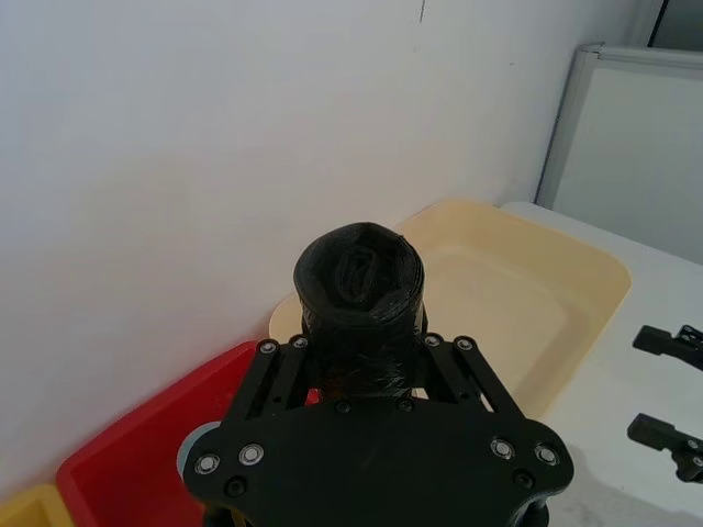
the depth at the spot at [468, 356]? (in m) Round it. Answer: 0.14
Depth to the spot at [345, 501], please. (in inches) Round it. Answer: 3
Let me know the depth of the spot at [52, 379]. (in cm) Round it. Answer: 30
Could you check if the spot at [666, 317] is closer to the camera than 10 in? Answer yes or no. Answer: no
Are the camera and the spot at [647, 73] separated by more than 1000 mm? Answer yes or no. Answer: no
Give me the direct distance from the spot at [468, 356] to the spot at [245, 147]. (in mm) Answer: 253
